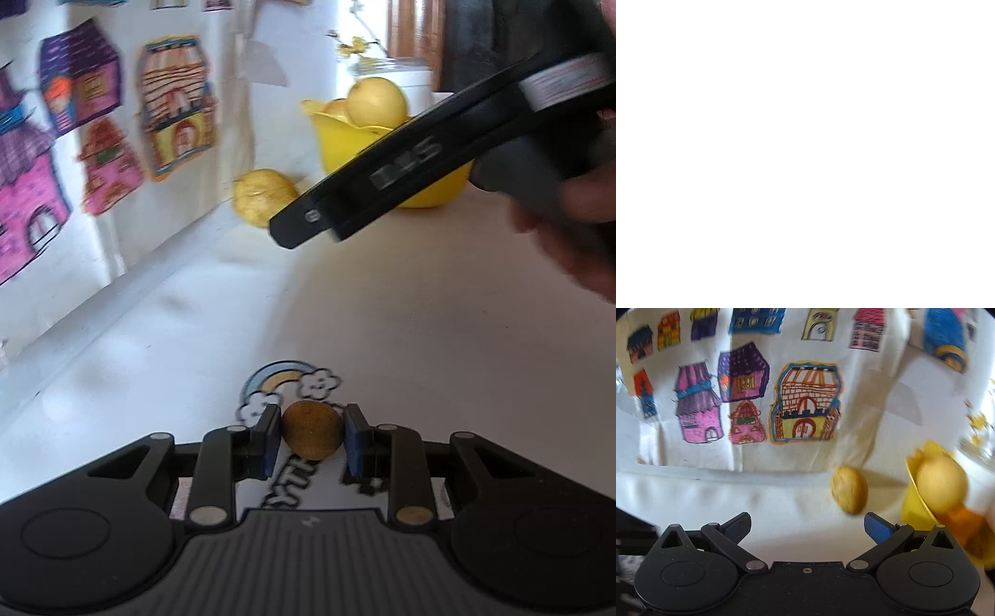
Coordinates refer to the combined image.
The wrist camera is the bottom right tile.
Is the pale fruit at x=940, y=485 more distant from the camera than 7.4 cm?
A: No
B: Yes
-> B
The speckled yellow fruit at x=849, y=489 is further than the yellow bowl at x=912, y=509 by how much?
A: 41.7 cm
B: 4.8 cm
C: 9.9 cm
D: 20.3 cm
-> B
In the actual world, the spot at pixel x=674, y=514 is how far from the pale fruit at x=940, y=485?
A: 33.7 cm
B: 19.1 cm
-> A
